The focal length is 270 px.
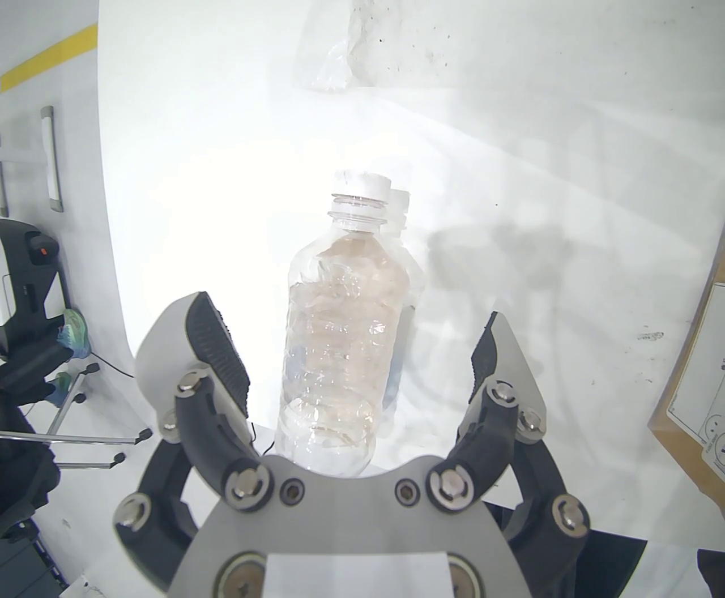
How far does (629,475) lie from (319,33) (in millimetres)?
342

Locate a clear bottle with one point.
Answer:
(341, 350)

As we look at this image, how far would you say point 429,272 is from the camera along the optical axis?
17.0 centimetres

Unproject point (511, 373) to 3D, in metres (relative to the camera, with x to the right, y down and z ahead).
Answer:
(0.057, 0.026, 0.095)

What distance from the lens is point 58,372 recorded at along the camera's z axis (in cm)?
156.5

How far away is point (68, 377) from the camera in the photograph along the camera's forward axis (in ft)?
5.077

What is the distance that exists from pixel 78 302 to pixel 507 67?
188.4 cm

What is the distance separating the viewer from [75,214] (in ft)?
3.777

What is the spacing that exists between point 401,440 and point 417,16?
0.271 metres

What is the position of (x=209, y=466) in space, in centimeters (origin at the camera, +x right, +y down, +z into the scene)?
(-3.5, 4.0, 6.4)

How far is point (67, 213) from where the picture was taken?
3.831ft

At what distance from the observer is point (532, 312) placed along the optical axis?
157mm

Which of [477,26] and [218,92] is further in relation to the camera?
[218,92]

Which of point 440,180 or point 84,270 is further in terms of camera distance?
point 84,270

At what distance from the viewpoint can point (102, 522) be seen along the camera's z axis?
186.9 centimetres

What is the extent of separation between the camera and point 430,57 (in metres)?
0.139

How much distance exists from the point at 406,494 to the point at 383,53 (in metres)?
0.202

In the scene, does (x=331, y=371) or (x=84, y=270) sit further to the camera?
(x=84, y=270)
